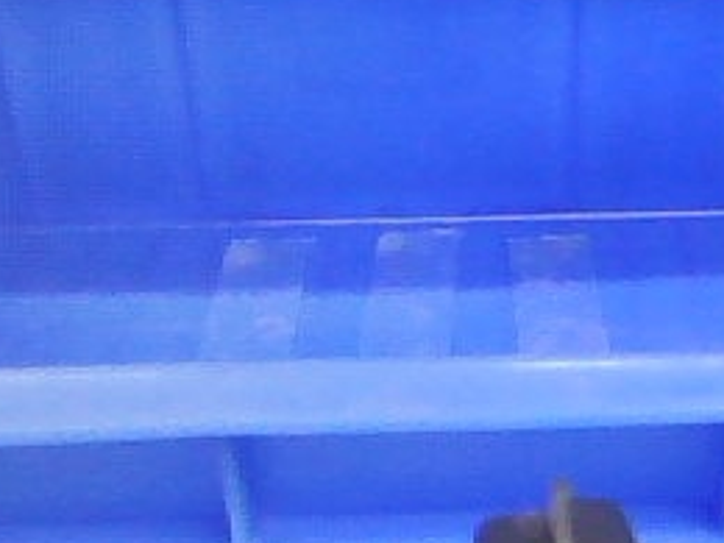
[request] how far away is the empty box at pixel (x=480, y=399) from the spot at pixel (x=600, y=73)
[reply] 31.0cm
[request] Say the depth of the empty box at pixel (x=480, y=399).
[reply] 16.9cm
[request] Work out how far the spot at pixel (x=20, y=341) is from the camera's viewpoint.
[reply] 45.4cm
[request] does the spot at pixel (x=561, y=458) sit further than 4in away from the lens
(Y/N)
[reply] Y
